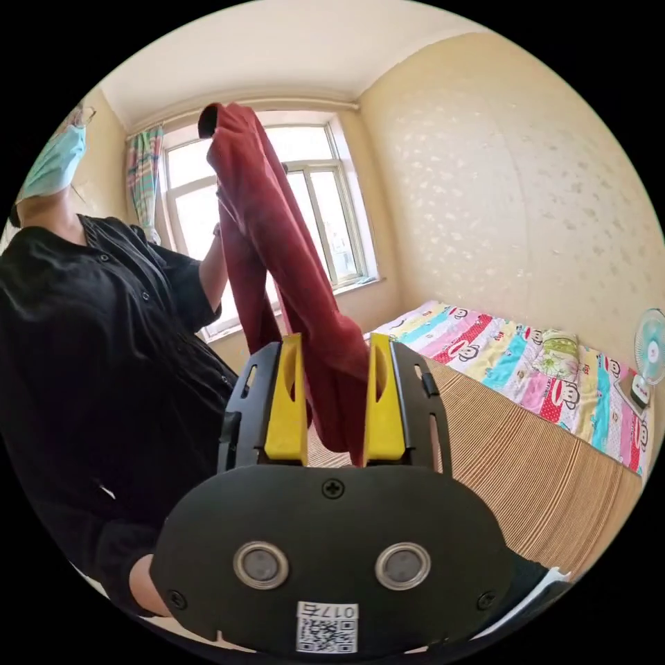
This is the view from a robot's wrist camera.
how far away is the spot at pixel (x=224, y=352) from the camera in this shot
approx. 1.42 m

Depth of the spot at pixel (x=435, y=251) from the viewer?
approx. 1.35 m

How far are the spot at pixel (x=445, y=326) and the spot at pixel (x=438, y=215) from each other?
approx. 0.85 m

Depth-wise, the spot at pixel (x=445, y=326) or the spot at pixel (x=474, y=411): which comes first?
the spot at pixel (x=474, y=411)

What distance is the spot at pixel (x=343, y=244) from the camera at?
approx. 1.78 m

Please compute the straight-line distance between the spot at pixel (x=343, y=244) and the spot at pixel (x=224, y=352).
approx. 1.48 m

